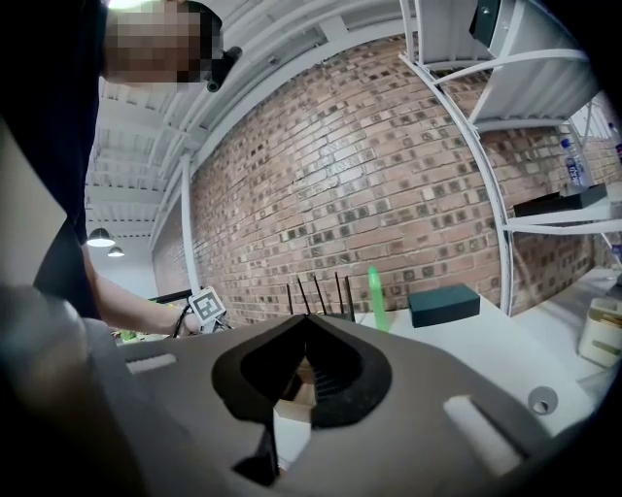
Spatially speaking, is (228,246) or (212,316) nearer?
(212,316)

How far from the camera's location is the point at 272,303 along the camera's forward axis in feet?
2.873

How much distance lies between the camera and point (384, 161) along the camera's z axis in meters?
0.538

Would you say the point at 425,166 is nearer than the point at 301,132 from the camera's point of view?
Yes

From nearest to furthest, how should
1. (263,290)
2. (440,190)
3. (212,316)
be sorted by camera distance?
(212,316), (440,190), (263,290)

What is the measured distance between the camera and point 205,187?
125.0 cm

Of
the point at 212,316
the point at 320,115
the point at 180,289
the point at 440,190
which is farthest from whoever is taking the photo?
the point at 180,289

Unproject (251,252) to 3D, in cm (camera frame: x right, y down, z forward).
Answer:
(-39.4, 5.8, 93.9)

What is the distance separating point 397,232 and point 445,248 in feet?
0.673

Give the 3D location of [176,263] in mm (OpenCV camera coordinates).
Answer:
(-2159, 314, 1875)

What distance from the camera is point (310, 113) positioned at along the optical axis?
67.2 cm

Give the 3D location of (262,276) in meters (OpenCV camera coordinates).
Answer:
(-0.302, 0.204, 0.898)

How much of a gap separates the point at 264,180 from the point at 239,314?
103.5 centimetres

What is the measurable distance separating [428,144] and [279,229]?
2.726ft

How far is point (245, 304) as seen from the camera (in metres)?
1.010

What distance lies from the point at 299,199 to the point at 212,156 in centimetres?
120.9

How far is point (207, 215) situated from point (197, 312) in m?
1.300

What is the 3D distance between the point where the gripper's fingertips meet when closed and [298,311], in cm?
75.4

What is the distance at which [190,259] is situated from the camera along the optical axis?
3.833ft

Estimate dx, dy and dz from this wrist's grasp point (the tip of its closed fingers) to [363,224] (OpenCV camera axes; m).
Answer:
(0.236, -0.136, 0.497)

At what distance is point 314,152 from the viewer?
2.249ft

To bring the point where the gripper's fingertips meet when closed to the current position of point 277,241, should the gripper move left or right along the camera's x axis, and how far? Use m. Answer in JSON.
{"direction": "left", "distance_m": 0.181}

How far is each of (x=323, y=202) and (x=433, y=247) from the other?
1.690ft

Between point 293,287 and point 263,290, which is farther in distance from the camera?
point 263,290

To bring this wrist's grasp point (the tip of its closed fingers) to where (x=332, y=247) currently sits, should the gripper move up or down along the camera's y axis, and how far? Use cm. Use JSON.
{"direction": "up", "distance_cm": 4.0}

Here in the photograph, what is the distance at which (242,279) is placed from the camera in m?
1.006

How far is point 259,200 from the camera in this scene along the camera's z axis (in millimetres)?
882
